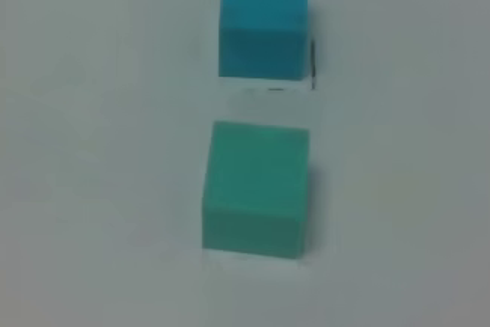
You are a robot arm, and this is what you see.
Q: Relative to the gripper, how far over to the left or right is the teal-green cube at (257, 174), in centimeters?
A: right 2.6 cm
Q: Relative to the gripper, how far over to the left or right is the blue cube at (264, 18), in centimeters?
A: right 3.5 cm
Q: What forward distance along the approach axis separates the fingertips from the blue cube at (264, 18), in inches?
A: 11.4 in
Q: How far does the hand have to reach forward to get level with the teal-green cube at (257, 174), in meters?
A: 0.223 m
